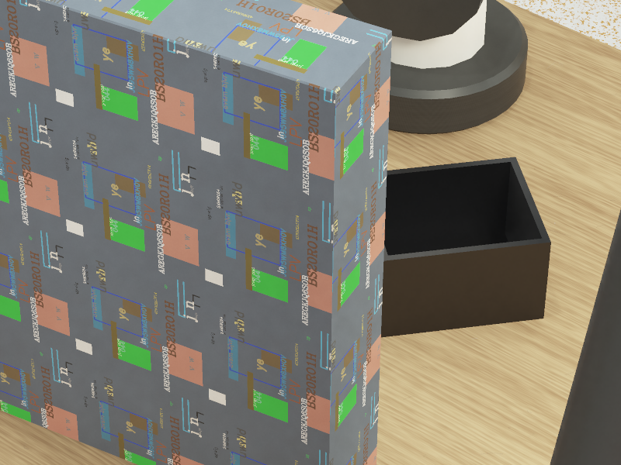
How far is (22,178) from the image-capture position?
1.127 metres

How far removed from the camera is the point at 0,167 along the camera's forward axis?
1130mm

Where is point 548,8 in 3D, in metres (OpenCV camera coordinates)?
(0.306, -0.288, 2.868)

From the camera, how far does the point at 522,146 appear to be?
1.443 meters

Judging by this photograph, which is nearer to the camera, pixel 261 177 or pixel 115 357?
pixel 261 177

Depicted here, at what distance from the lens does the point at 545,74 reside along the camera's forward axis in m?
1.506

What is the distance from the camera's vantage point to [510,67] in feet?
4.768

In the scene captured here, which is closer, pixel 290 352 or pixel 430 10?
pixel 290 352

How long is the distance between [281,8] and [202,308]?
0.166 metres

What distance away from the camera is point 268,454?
1.158 meters

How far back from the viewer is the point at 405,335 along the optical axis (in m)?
1.301

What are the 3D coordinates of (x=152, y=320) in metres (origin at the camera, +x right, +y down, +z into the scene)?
(-0.081, 0.045, 1.141)

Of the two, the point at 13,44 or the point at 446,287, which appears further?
the point at 446,287

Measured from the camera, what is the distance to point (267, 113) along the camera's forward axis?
3.342 ft

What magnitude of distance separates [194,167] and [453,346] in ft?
0.942

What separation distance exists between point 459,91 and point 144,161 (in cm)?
40.2

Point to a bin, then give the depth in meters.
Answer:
[467, 272], 1.280 meters

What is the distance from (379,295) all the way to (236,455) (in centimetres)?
12.0
